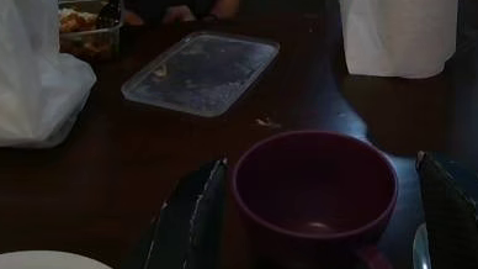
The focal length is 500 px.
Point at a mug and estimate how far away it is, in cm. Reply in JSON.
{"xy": [315, 191], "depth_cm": 32.5}
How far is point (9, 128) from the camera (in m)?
0.39
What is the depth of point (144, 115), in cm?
46.6
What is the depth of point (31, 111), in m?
0.39
